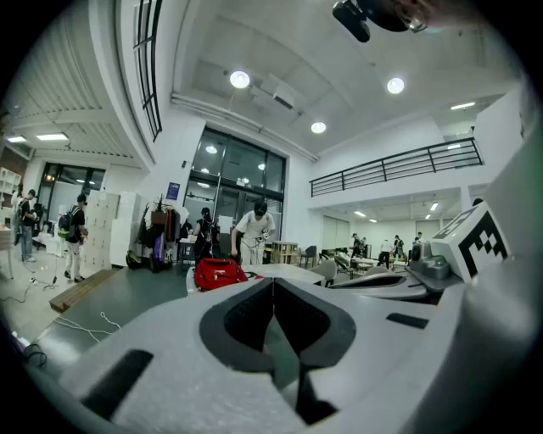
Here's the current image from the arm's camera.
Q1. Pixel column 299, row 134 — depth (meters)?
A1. about 4.612 m

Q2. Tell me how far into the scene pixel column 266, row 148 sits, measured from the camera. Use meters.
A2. about 4.872 m

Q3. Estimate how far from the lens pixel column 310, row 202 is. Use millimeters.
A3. about 5586 mm

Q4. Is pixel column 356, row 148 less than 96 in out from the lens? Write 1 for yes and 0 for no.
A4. 0

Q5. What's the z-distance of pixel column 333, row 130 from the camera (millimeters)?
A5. about 4083 mm

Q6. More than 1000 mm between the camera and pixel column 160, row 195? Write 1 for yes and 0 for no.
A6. 1

